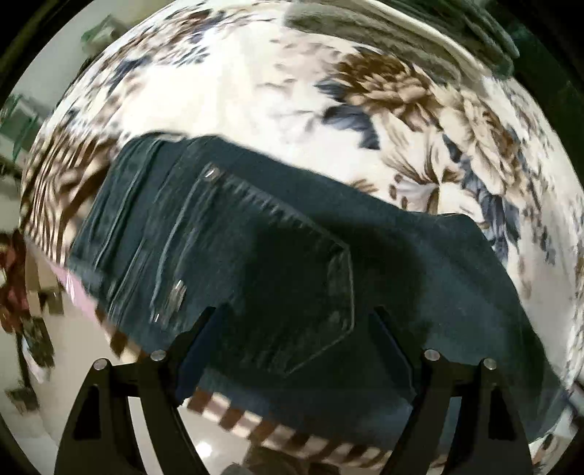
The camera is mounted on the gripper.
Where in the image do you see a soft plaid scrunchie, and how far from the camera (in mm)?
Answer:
can't see any soft plaid scrunchie
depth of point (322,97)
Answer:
203 mm
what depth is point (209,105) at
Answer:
202 mm
